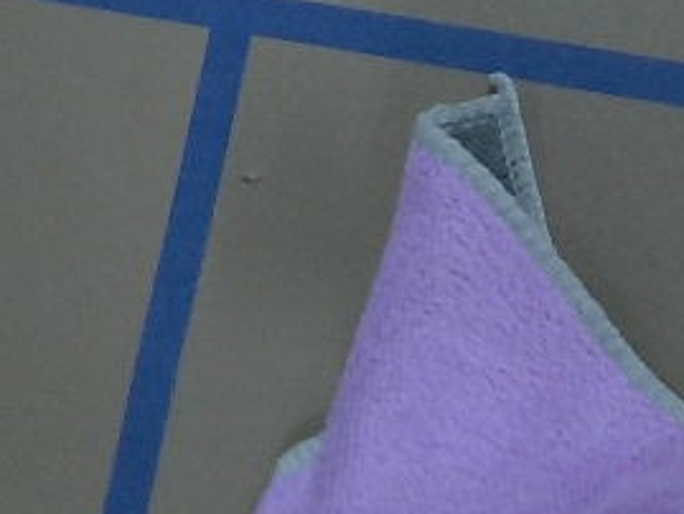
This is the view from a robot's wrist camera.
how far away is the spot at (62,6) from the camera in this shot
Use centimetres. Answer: 28.2 cm
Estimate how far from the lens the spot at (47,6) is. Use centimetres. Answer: 28.3 cm
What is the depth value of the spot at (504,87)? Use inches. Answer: 10.1 in
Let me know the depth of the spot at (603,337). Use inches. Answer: 9.4 in
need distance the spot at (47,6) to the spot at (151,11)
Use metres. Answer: 0.025 m
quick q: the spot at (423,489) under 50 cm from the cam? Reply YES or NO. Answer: YES
